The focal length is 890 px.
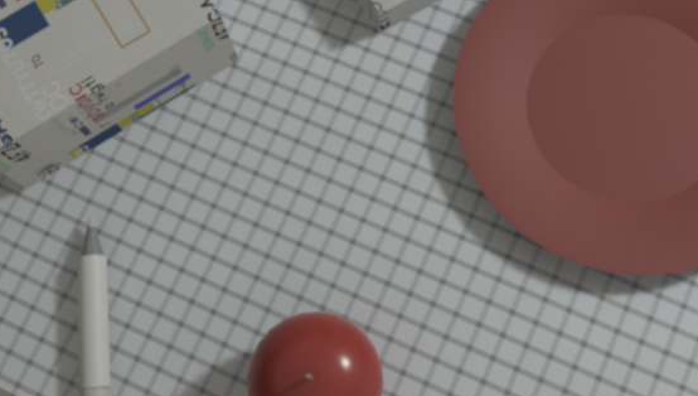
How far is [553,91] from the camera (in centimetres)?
53.4

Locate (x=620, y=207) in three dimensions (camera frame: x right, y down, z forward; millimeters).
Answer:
(155, 5, 514)

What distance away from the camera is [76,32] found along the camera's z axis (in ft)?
1.61

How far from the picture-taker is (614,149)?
524 millimetres

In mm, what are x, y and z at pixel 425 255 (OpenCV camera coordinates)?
(44, 33, 518)

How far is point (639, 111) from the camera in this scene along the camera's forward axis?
1.736 ft

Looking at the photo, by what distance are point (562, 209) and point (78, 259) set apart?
27.9cm

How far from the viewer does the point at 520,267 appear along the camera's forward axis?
513mm

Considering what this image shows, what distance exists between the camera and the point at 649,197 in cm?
51.6

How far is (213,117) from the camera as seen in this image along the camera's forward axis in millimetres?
544

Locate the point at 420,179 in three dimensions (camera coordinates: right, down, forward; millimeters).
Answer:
(42, -11, 529)

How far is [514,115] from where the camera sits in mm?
529

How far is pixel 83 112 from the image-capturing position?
0.50 meters
